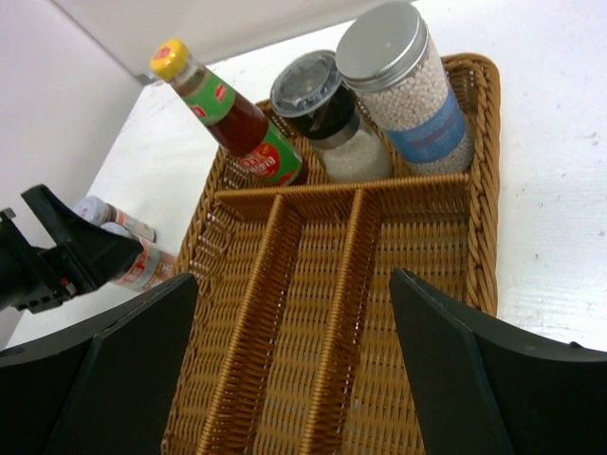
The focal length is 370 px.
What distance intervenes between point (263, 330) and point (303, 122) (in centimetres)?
18.1

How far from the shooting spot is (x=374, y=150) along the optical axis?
1.073 feet

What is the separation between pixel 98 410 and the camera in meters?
0.08

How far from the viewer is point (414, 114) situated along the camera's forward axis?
25.2 centimetres

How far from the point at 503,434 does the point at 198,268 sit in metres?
0.36

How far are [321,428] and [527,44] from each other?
0.40m

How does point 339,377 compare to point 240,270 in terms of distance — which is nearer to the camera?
point 339,377

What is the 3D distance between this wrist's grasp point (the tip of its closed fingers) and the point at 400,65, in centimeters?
14.9

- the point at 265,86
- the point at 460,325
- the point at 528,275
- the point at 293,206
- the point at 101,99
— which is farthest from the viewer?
the point at 101,99

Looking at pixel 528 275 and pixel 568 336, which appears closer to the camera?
pixel 568 336

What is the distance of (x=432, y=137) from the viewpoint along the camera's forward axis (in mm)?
274

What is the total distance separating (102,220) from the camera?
0.46 metres

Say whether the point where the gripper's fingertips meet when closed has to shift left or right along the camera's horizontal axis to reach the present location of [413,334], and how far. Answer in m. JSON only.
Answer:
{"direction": "right", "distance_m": 0.039}

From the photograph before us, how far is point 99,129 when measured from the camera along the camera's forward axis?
0.79 meters

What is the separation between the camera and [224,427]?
11.43 inches

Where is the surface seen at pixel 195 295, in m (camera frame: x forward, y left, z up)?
(0.148, 0.043, -0.026)

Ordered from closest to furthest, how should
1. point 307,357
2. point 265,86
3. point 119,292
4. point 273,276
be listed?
point 307,357 < point 273,276 < point 119,292 < point 265,86

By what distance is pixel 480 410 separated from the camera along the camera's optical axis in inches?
2.88

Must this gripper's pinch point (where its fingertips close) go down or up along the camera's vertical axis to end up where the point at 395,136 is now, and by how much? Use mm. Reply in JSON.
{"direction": "up", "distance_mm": 90}

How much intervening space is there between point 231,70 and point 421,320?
622mm

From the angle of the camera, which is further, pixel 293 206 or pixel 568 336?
pixel 293 206

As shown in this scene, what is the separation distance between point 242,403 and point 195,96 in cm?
25.7

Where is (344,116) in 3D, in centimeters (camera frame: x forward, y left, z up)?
(28.3, -3.0, 8.7)

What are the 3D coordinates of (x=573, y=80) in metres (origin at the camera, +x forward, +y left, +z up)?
(0.324, -0.236, 0.133)

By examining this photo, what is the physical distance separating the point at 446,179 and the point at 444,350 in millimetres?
207

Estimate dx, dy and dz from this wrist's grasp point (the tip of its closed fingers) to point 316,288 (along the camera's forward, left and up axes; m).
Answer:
(0.199, -0.015, -0.035)

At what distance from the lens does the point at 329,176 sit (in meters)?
0.35
